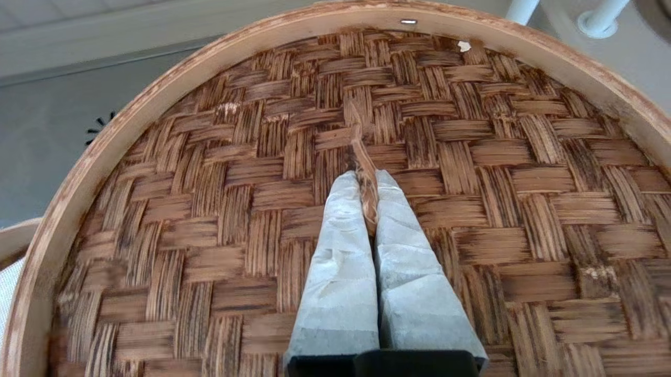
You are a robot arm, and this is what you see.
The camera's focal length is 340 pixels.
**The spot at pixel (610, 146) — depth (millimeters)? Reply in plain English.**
The spot at pixel (610, 146) sits 138 mm from the camera.

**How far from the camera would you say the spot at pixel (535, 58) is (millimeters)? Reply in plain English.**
The spot at pixel (535, 58) lies at roughly 158 mm from the camera.

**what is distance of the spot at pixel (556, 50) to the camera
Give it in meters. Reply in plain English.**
The distance from the camera to the spot at pixel (556, 50) is 0.154 m.

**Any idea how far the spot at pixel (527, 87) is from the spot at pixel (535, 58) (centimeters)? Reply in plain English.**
distance from the spot at pixel (527, 87) to the spot at pixel (535, 58) is roughly 1.7 cm

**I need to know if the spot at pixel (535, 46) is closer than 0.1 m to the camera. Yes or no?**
no

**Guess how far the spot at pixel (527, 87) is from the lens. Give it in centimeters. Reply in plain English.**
The spot at pixel (527, 87) appears at a camera distance of 15.4 cm.

